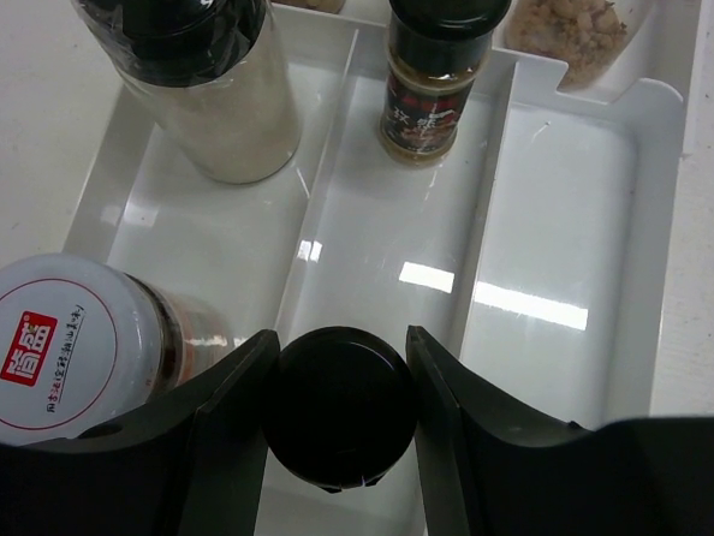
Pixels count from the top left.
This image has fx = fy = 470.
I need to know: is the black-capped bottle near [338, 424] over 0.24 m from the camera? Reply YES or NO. NO
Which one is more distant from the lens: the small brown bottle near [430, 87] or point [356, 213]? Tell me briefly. For the small brown bottle near [430, 87] versus point [356, 213], the deeper object is point [356, 213].
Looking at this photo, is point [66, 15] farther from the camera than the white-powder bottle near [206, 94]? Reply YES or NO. YES
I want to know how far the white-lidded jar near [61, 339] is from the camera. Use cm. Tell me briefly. The white-lidded jar near [61, 339] is at a depth of 13.9 cm.
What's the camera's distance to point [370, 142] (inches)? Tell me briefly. From the lens, point [370, 142] is about 10.1 in away.
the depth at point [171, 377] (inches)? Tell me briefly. Seen from the camera, point [171, 377] lies at a depth of 6.2 in.
